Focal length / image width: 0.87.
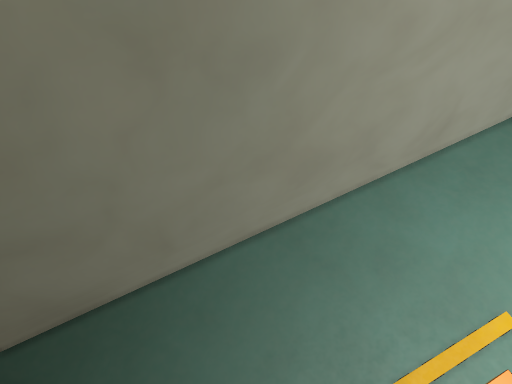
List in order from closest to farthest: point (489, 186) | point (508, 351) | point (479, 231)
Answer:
point (508, 351)
point (479, 231)
point (489, 186)

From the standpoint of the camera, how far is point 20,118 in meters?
1.170

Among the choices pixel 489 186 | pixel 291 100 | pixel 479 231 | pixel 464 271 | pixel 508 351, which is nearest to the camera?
pixel 291 100

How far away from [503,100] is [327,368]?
1838 mm

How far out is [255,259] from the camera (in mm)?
2194

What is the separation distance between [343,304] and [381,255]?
33.8cm

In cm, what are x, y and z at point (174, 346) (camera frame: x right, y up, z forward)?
(-35.1, -66.5, 193.3)

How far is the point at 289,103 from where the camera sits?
1663mm

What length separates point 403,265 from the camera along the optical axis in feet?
7.179

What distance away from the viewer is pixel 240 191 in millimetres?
1925

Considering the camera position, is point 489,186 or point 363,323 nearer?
point 363,323

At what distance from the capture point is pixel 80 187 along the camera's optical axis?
4.756ft

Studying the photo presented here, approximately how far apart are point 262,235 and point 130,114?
112.0cm

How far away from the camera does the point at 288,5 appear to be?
1334mm

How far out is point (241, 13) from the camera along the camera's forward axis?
50.11 inches

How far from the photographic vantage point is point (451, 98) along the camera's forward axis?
2261mm

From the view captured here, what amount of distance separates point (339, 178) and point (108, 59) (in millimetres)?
1406

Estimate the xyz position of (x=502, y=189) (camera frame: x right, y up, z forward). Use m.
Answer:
(1.363, 0.014, 2.484)

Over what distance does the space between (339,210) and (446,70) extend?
33.33 inches

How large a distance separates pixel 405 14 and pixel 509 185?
137.8 cm

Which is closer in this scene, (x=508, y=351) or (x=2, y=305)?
(x=2, y=305)

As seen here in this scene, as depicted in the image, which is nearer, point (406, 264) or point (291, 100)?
point (291, 100)

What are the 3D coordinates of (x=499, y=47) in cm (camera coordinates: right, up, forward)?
(115.4, 68.5, 212.9)
